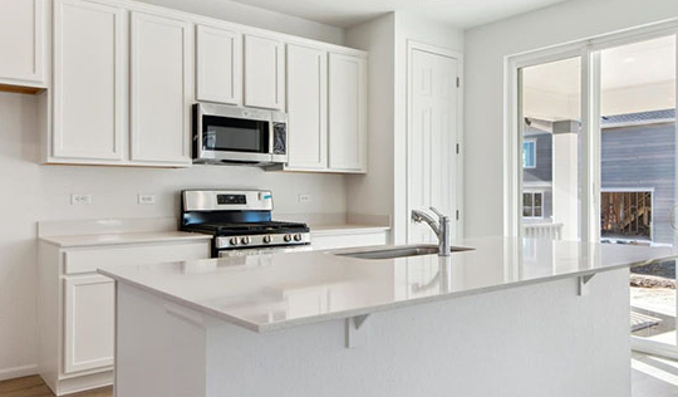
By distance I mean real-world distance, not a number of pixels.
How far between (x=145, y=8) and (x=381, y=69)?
1.85 metres

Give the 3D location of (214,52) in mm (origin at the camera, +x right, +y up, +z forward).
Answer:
(-838, 991, 3941)

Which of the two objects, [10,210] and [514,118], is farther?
[514,118]

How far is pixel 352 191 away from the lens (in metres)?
4.98

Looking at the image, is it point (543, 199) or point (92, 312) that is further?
point (543, 199)

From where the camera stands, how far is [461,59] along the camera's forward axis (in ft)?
16.5

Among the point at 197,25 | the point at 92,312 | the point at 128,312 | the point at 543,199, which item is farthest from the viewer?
the point at 543,199

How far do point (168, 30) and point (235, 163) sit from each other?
0.96m

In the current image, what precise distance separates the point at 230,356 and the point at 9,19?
8.66 ft

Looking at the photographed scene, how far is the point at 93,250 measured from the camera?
128 inches

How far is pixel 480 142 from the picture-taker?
492 cm

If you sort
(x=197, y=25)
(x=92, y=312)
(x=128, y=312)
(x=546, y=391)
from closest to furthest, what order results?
(x=128, y=312)
(x=546, y=391)
(x=92, y=312)
(x=197, y=25)

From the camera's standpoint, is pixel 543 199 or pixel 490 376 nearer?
pixel 490 376

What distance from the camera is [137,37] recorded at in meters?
3.63

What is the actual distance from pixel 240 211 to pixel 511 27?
8.67 ft

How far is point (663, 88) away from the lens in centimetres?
387

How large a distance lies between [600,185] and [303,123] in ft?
7.48

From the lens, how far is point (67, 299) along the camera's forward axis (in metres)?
3.20

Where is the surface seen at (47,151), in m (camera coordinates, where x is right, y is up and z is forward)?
(-1.67, 0.27, 3.41)

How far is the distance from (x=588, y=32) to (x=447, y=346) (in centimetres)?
304

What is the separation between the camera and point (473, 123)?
16.3 ft

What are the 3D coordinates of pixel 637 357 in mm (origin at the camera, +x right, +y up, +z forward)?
(2032, -1080, 3831)

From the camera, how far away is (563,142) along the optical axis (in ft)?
14.7
